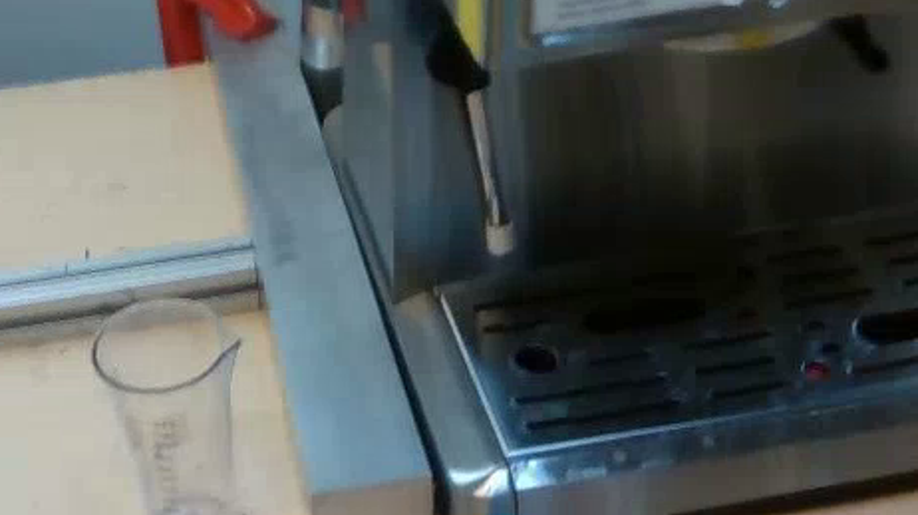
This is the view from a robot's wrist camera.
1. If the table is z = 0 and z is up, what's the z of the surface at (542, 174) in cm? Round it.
Its height is 11cm.
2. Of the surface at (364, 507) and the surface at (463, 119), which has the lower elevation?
It's the surface at (364, 507).
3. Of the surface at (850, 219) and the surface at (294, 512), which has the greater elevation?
It's the surface at (850, 219).
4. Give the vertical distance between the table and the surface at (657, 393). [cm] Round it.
Its height is 6cm.
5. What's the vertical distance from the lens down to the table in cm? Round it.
It's 41cm up.
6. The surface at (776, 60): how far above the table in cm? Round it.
Its height is 14cm.
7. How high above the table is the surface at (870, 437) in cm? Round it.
It's 5cm up.
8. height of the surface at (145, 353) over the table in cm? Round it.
It's 9cm up.
